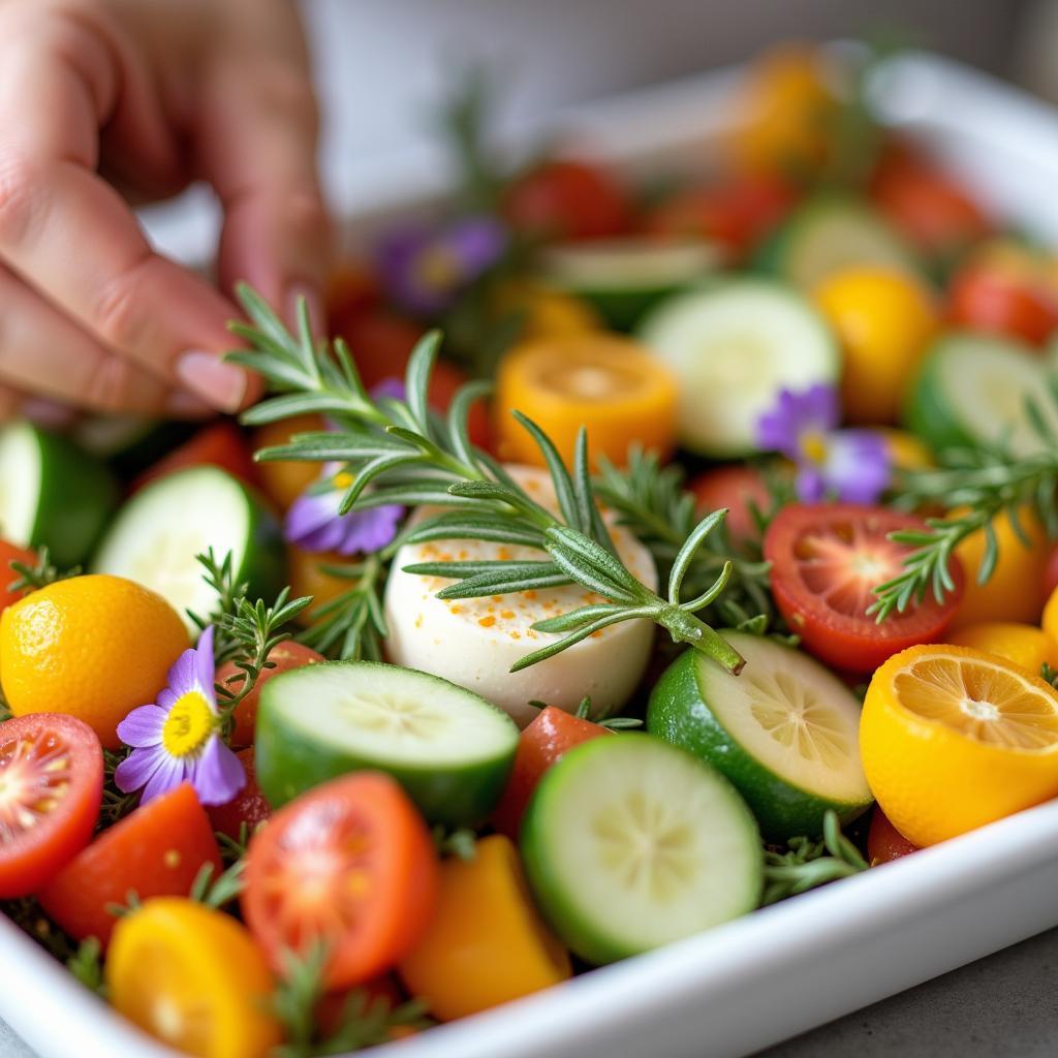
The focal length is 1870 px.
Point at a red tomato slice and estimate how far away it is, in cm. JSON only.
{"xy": [344, 877], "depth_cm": 25.4}
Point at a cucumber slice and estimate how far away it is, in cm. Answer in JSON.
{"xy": [384, 738], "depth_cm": 27.4}
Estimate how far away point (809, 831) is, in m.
0.294
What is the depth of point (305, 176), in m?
0.394
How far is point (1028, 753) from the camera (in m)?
0.282
